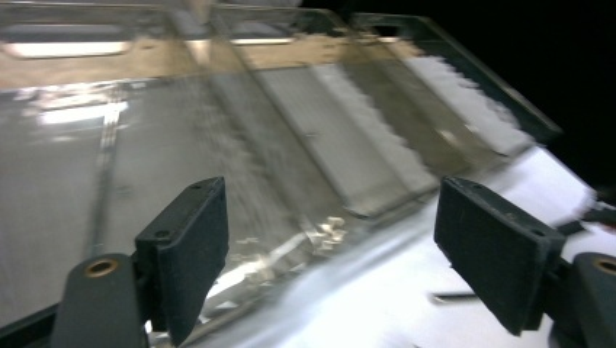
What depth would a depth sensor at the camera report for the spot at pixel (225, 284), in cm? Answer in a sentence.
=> It's roughly 22.2 cm from the lens.
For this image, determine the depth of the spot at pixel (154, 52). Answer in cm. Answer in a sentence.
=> Its depth is about 30.0 cm.
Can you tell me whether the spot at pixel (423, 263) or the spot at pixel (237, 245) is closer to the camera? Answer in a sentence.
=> I'd say the spot at pixel (237, 245).
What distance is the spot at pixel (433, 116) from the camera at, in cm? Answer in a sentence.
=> I'd say 35.7 cm.
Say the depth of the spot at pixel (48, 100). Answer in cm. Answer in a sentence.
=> I'd estimate 26.9 cm.
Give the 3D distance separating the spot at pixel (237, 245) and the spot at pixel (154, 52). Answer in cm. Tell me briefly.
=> Looks like 20.3 cm.
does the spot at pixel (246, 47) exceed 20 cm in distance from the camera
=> Yes.
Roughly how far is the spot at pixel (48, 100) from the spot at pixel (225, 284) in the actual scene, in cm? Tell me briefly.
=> Best guess: 22.2 cm.
